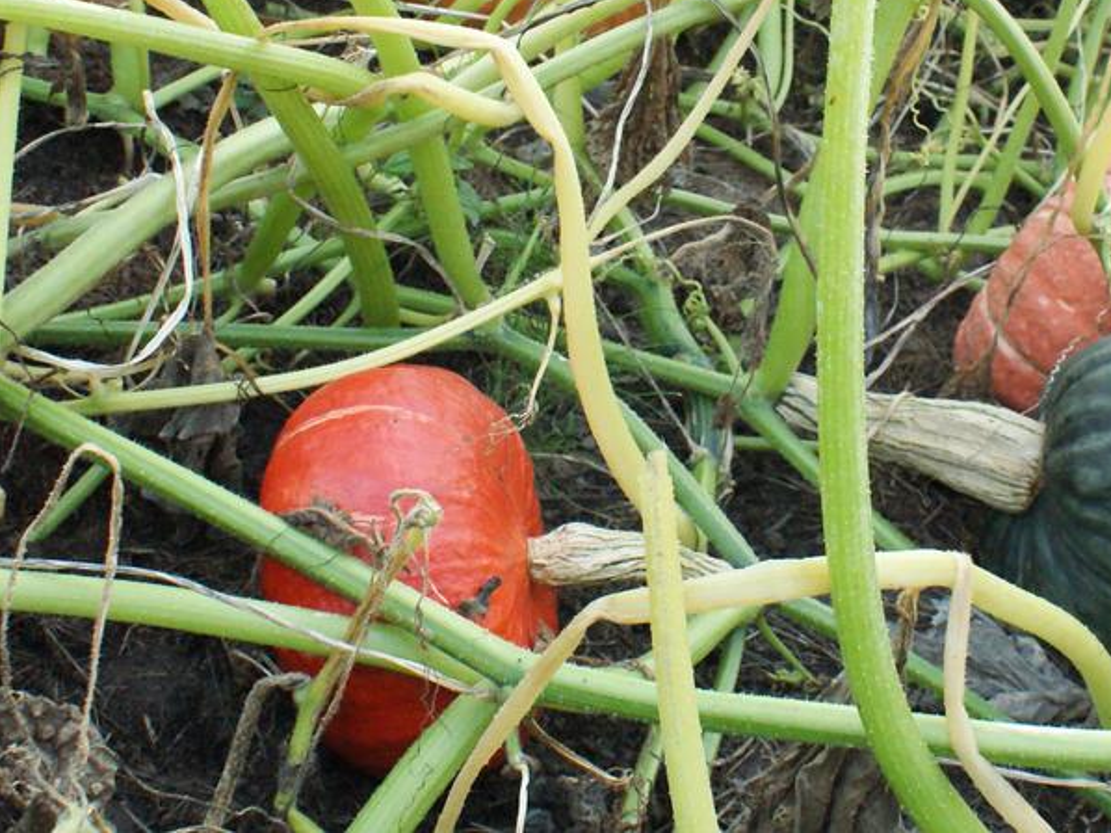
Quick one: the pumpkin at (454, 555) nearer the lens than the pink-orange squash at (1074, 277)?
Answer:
Yep
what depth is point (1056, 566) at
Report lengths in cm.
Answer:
The camera is 143.6 centimeters from point (1056, 566).
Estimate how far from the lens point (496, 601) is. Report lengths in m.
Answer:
It's roughly 1.289 meters from the lens.
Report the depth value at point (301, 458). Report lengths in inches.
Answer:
50.9 inches.
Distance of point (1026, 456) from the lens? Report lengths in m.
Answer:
Close to 1.484 meters.
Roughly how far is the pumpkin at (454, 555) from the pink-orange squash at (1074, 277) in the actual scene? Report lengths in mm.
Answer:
Somewhere around 442 millimeters.
